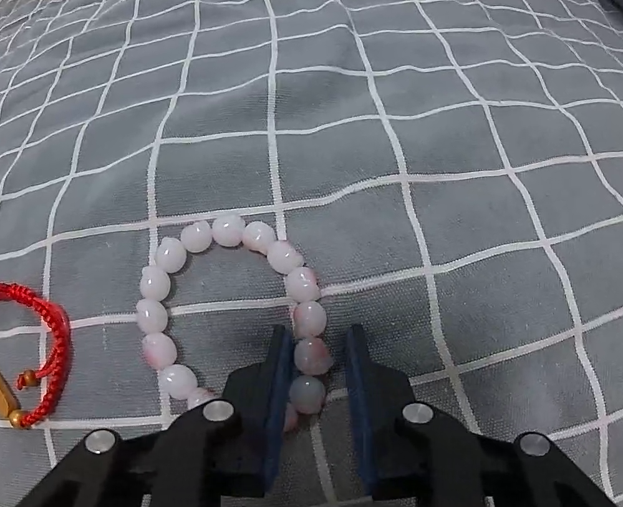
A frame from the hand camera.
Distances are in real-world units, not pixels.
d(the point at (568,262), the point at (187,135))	16 cm
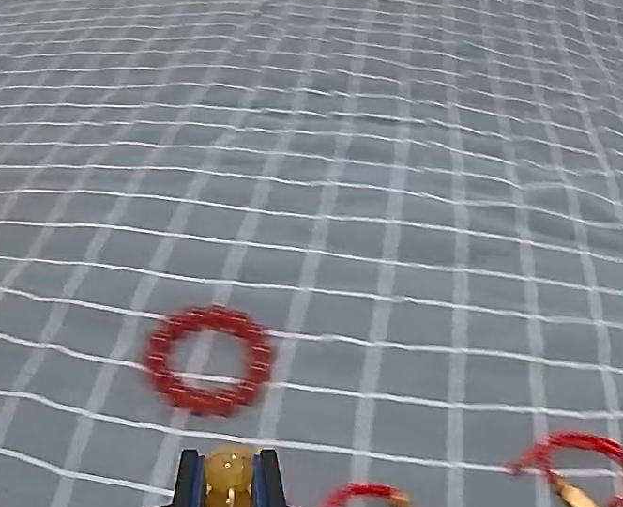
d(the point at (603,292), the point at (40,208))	42 cm
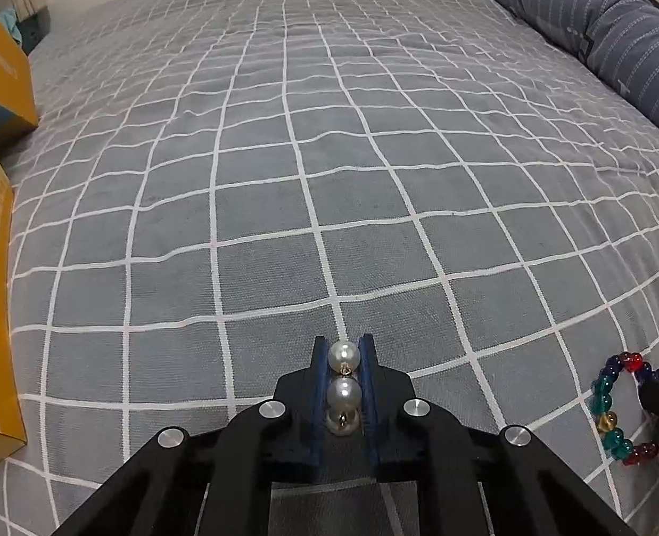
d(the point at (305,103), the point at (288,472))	23 cm
